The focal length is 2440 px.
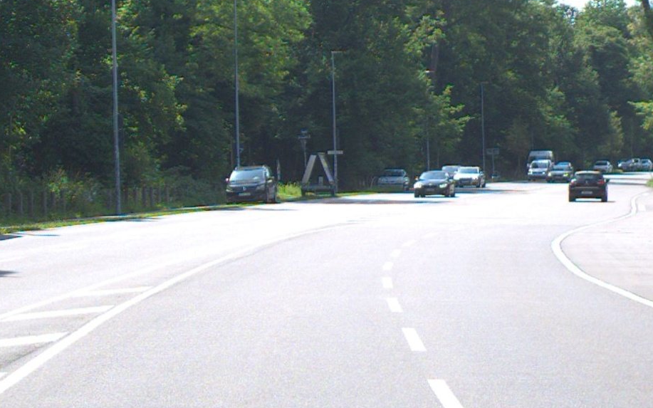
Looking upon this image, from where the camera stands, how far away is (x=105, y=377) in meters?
17.8

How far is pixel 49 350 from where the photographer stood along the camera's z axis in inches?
795

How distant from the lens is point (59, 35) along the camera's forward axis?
74.9 m

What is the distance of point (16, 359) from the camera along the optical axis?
1928 centimetres
